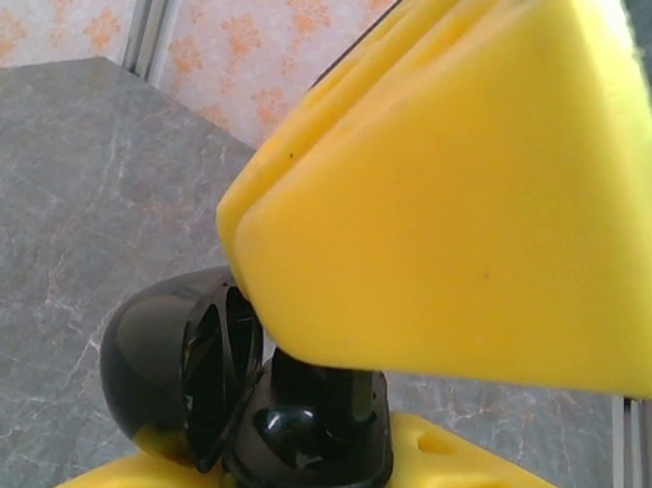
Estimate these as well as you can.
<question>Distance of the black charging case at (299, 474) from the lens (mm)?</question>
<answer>about 64 mm</answer>
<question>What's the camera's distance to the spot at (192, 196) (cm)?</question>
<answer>about 55.2 cm</answer>
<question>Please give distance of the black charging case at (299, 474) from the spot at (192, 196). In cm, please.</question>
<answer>about 50.9 cm</answer>
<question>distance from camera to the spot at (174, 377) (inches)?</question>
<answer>about 2.4 in</answer>
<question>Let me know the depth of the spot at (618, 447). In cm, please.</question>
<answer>about 51.4 cm</answer>
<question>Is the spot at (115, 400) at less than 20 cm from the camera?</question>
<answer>yes</answer>
